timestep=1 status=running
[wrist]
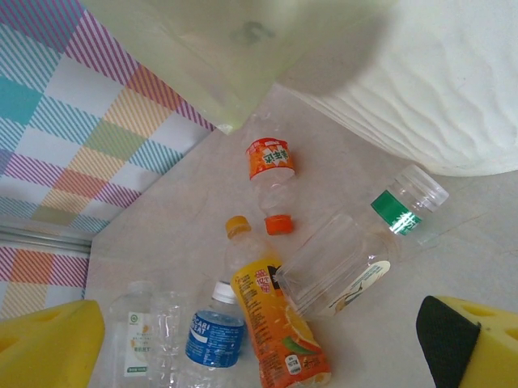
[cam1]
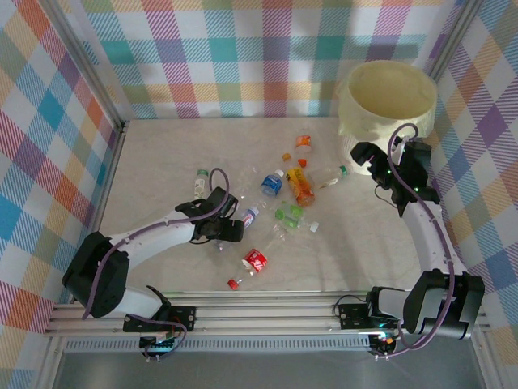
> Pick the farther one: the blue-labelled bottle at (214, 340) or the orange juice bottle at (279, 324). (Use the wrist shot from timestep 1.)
The blue-labelled bottle.
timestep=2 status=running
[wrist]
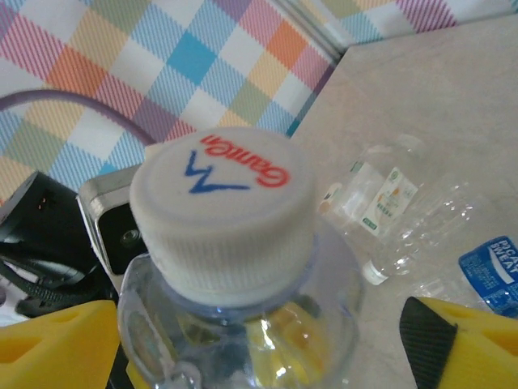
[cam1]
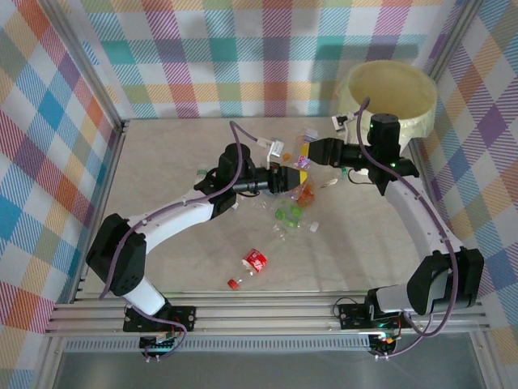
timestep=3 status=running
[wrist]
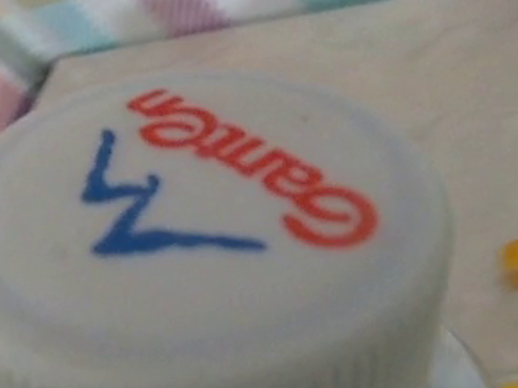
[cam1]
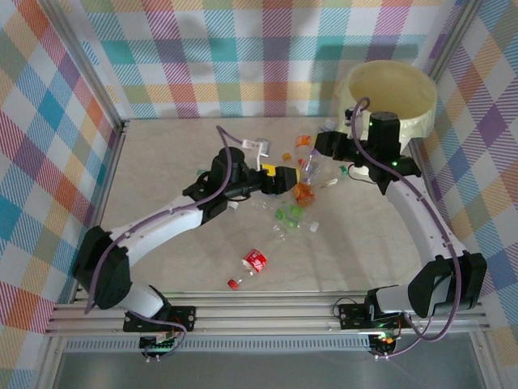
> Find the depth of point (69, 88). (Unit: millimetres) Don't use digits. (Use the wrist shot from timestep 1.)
Four hundred eighty millimetres.
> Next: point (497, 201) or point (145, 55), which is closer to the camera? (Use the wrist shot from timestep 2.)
Point (497, 201).
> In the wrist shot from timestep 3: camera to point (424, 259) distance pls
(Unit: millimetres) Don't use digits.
Sixty-four millimetres.
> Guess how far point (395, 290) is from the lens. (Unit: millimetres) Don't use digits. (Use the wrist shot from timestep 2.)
Three hundred ninety-nine millimetres.
